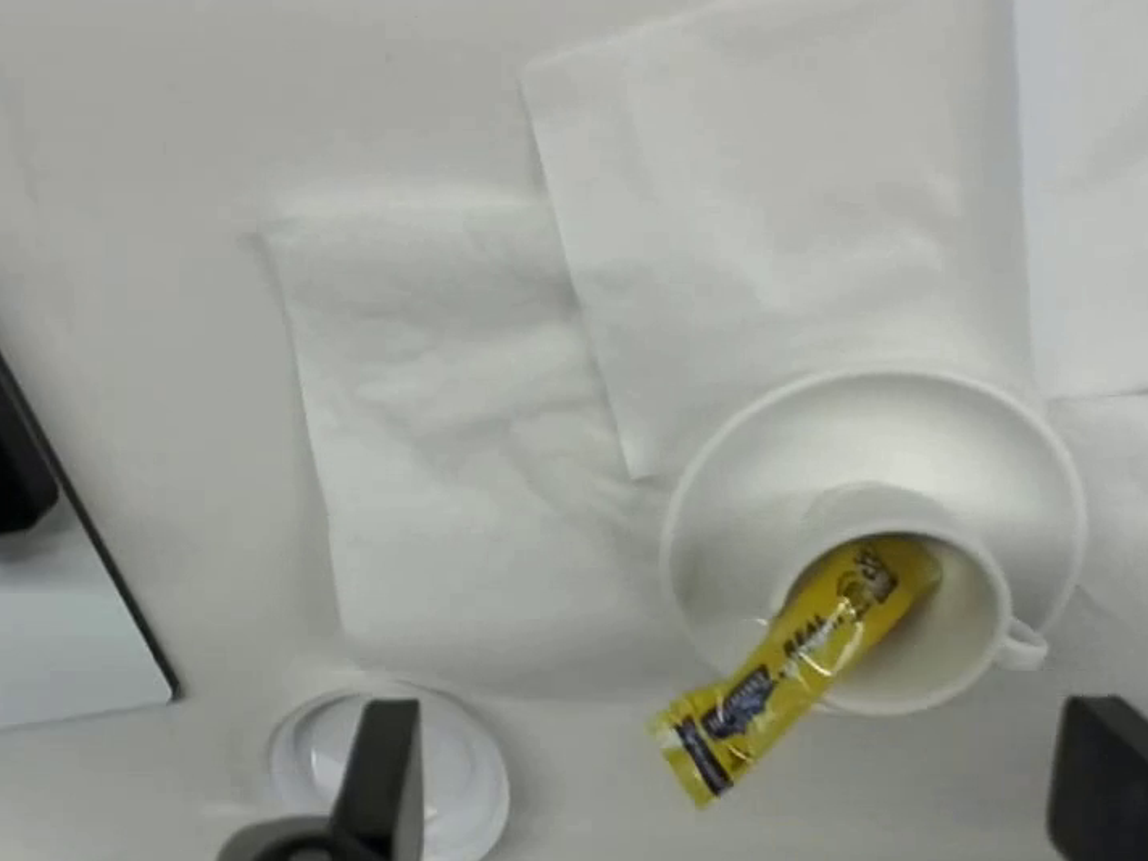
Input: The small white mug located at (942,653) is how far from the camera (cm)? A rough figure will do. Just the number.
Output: 33
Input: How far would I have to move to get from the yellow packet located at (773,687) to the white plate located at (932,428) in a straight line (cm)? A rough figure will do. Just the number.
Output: 9
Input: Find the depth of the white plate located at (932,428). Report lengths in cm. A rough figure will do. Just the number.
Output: 34
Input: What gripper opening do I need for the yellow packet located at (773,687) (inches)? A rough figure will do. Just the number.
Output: 1
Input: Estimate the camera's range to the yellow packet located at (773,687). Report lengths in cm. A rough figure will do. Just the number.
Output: 32
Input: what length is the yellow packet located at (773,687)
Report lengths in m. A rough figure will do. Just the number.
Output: 0.09
